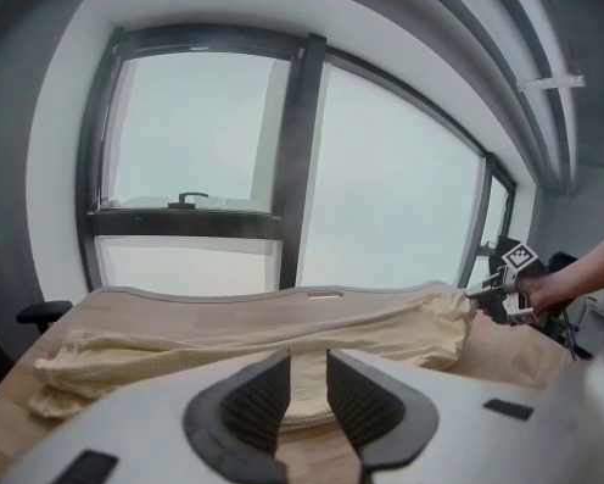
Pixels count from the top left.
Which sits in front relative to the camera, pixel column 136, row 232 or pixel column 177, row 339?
Pixel column 177, row 339.
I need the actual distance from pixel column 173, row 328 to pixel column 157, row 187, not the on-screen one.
Roughly 65.3 cm.
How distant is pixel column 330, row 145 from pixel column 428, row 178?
Roughly 71.7 cm.
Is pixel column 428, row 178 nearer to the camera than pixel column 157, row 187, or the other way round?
Pixel column 157, row 187.
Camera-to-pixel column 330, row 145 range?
Roughly 83.0 cm.
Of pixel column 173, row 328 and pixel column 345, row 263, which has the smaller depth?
Pixel column 173, row 328.
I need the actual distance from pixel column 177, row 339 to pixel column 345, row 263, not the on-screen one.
Roughly 86.0 cm.
